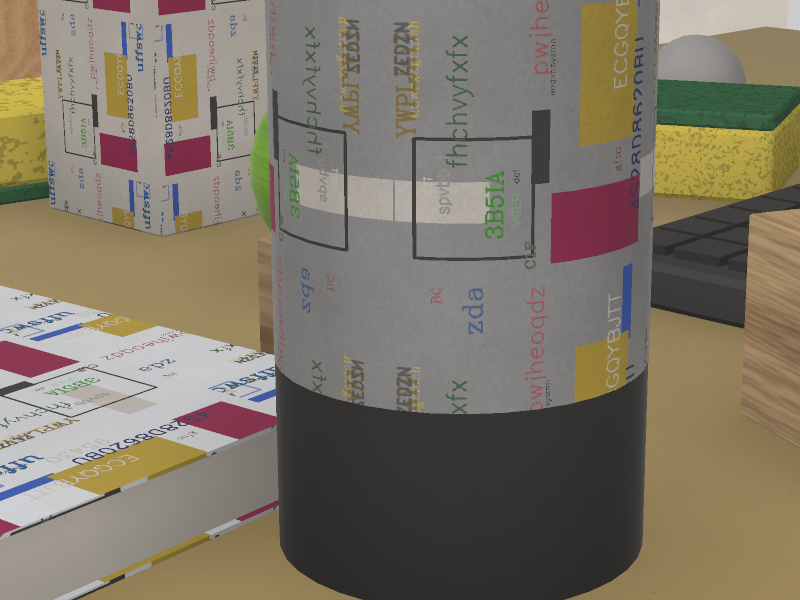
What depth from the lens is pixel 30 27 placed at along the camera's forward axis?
1.065m

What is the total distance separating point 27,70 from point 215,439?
717 millimetres

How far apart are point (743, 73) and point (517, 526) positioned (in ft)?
1.556

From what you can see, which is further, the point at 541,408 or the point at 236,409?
the point at 236,409

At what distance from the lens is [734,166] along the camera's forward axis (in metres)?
0.676

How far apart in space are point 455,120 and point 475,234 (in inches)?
0.83

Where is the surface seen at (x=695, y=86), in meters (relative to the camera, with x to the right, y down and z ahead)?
(0.115, -0.083, 0.726)

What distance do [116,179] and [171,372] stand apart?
8.87 inches

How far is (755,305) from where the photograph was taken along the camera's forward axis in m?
0.450

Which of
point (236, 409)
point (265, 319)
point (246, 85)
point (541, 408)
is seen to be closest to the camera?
point (541, 408)

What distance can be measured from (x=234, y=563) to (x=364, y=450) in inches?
1.77

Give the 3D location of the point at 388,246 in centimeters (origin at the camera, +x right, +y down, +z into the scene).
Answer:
(-0.2, -1.0, 33.9)

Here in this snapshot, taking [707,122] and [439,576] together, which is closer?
[439,576]

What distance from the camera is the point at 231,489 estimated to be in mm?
396

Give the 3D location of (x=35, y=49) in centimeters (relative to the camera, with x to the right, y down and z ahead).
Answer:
(-20.8, -14.3, 107.0)

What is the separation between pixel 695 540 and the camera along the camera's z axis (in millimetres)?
388

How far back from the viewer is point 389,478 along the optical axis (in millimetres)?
352

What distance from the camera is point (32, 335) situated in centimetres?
46.4

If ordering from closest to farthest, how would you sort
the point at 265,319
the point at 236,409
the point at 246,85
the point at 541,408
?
the point at 541,408
the point at 236,409
the point at 265,319
the point at 246,85

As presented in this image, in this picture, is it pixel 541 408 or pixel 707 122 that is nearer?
pixel 541 408

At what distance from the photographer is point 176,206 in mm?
639

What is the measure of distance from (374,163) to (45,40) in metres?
0.352

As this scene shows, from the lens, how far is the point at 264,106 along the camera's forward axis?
2.163ft
